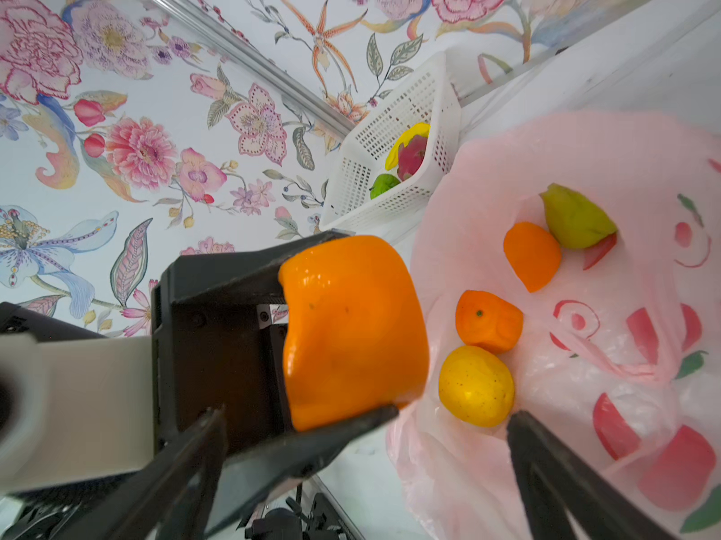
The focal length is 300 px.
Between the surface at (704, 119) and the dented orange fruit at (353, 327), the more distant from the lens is the surface at (704, 119).
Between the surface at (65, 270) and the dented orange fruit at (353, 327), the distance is 69 cm.
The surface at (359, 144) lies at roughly 76 cm from the camera.
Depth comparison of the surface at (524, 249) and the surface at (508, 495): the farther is the surface at (524, 249).
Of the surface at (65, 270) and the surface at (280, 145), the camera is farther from the surface at (280, 145).
